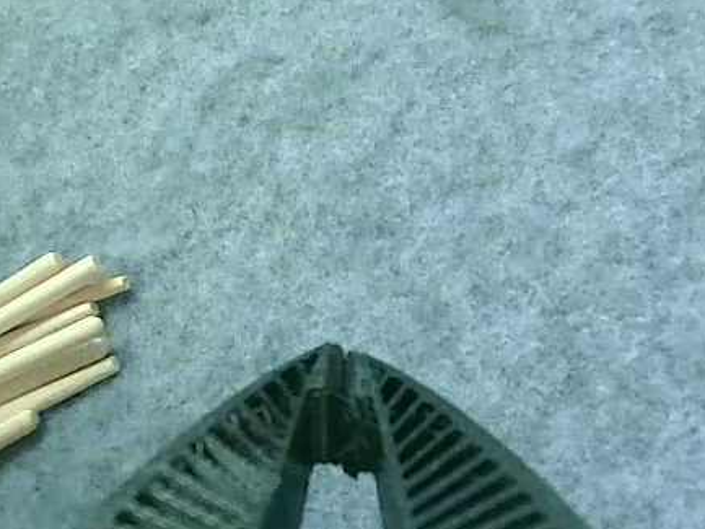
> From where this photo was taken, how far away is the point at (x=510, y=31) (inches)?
7.1 inches
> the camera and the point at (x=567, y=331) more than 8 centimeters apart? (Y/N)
Y
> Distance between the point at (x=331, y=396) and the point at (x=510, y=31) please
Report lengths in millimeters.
114 millimeters
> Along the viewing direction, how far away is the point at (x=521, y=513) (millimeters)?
87 millimeters
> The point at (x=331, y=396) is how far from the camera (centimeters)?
11.0 centimeters
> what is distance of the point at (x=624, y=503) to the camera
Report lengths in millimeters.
143 millimeters
